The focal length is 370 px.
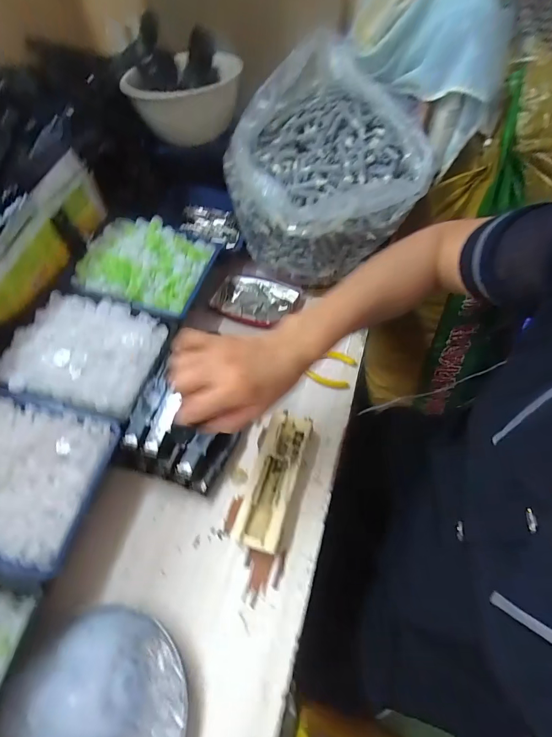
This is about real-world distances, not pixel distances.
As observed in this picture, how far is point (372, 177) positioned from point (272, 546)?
1.464 ft

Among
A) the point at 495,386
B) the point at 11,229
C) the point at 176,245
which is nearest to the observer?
the point at 495,386

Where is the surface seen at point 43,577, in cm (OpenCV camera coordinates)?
(-19.7, 17.7, 31.6)

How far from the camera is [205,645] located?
329mm

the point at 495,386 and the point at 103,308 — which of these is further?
the point at 103,308

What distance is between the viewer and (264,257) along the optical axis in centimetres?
53.3

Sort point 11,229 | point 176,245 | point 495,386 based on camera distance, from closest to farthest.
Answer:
1. point 495,386
2. point 11,229
3. point 176,245

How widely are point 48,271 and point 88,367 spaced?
155mm

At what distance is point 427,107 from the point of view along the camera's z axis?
0.457 meters

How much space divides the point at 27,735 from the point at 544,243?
0.530 meters

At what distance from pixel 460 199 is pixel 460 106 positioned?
0.349 ft

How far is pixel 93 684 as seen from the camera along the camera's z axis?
0.993 ft

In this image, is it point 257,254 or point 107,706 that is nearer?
point 107,706

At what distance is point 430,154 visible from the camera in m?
0.458

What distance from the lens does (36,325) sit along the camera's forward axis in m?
0.424

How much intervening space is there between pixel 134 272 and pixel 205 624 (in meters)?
0.400

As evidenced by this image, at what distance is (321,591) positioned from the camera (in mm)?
431

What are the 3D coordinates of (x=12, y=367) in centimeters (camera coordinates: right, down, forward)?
(-28.2, -0.1, 39.8)

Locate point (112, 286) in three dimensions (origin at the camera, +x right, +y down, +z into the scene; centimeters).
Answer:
(-20.4, -10.3, 46.4)

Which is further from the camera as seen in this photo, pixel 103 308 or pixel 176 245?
pixel 176 245

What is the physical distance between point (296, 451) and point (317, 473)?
35 mm

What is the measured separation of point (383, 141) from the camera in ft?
1.601

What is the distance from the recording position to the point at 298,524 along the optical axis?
37.7 centimetres
